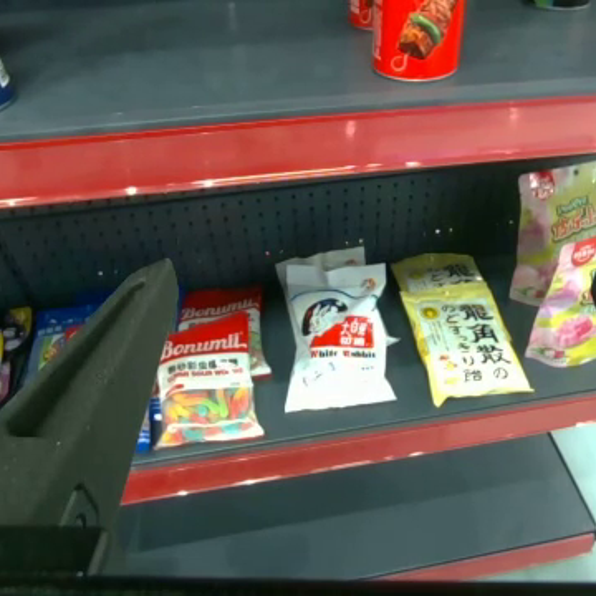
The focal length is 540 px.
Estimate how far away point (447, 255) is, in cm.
90.7
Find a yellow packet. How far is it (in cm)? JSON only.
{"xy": [471, 361], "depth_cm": 74.9}
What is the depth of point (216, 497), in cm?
106.2
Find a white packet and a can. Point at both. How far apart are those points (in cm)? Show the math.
White packet: at (331, 297), depth ≈ 76.1 cm
Can: at (416, 24), depth ≈ 37.2 cm
Offset in the image plane ≈ 19.9 cm
Depth offset = 76.1 - 37.2 = 38.9 cm
Total distance = √(offset in the image plane² + depth offset²) = √(19.9² + 38.9²) = 43.7 cm
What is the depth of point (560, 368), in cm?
78.3
